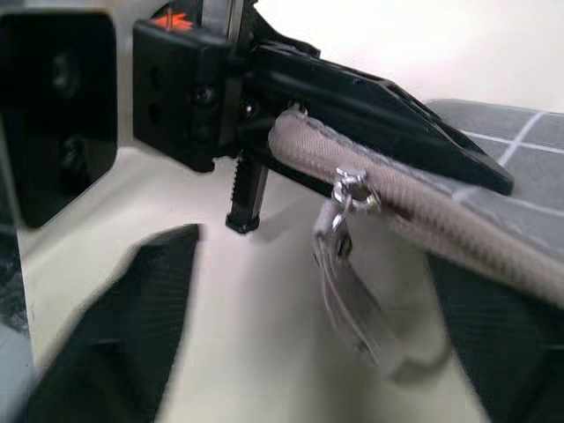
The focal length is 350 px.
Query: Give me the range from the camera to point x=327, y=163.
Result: 80 millimeters
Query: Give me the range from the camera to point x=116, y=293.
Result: 65 millimeters
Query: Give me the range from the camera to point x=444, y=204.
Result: 67 millimeters
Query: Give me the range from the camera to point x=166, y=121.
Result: 92 millimeters
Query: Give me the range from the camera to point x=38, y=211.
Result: 73 millimeters
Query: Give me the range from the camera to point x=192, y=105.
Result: 87 millimeters
